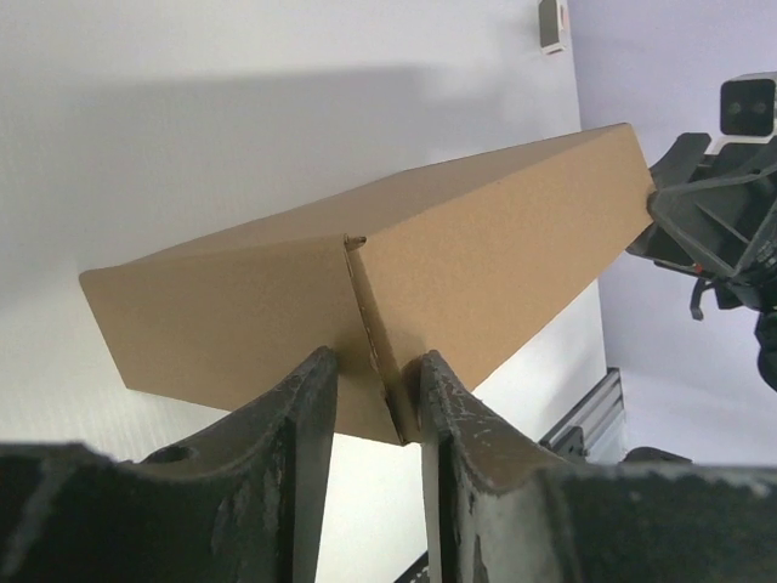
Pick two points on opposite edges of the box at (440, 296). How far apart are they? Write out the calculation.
Real size ~ 26.5 cm
Edges: (142, 390), (637, 234)
Apparent size = sqrt((637 - 142)**2 + (390 - 234)**2) = 519 px
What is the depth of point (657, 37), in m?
0.707
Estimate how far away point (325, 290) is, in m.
0.141
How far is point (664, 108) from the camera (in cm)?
71.9
